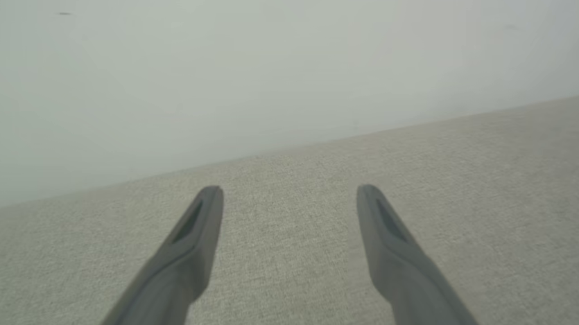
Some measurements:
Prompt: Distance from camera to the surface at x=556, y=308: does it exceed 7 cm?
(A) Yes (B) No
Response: A

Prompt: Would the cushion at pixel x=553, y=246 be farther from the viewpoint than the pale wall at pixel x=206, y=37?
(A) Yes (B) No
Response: B

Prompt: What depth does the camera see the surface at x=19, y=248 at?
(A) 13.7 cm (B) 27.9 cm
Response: B

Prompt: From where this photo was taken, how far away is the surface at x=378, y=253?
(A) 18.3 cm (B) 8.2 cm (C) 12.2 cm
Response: B

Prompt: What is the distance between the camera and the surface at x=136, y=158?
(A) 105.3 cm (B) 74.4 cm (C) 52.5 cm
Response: C

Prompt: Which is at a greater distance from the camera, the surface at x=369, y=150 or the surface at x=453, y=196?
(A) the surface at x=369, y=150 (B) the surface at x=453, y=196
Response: A

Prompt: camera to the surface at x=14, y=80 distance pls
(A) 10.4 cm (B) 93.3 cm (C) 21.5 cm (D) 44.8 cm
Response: D

